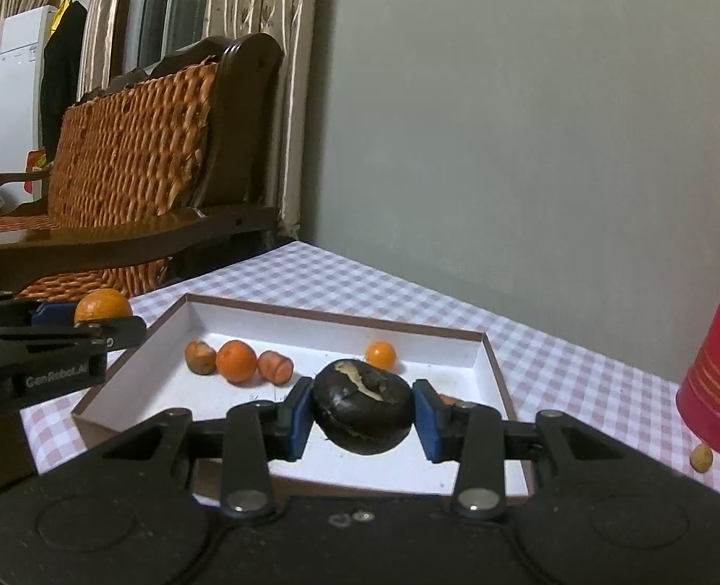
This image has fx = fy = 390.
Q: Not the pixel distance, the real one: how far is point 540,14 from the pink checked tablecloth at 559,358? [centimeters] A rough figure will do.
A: As the crow flies, point 540,14 to the pink checked tablecloth at 559,358 is 47 centimeters.
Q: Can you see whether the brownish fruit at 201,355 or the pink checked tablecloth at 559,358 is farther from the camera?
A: For the brownish fruit at 201,355 versus the pink checked tablecloth at 559,358, the deeper object is the pink checked tablecloth.
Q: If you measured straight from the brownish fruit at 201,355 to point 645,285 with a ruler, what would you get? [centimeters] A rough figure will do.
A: The 3D distance between the brownish fruit at 201,355 and point 645,285 comes to 54 centimeters.
